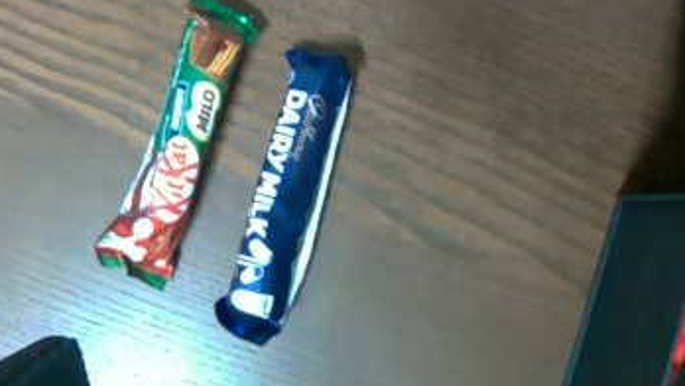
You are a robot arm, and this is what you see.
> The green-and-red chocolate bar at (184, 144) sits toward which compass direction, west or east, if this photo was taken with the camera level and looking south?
east
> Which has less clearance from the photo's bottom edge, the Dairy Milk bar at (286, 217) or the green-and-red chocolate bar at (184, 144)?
the Dairy Milk bar
